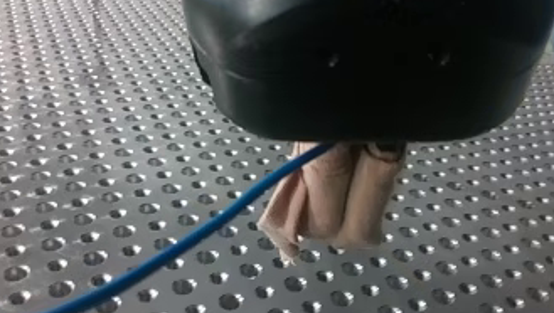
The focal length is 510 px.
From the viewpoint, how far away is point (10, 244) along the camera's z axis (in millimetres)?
224

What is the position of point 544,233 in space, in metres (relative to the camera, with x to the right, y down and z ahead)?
(0.146, 0.042, 0.268)

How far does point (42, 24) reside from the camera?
18.80 inches

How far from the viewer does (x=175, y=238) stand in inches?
9.30

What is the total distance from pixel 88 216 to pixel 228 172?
0.077 m

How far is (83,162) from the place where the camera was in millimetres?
282

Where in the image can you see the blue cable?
(142,270)

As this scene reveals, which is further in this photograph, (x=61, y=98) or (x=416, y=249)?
(x=61, y=98)

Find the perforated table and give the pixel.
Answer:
(490, 249)

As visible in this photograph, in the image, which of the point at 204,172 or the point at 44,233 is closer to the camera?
the point at 44,233

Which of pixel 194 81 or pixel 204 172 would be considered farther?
pixel 194 81

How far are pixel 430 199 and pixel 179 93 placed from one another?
193mm

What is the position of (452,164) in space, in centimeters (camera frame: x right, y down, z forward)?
(11.3, 0.5, 32.5)

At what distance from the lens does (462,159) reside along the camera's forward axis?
334 mm

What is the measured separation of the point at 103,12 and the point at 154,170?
1.007 feet

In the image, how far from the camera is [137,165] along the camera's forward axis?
0.284m

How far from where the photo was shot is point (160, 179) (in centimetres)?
27.5

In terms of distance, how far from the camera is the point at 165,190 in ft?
0.888
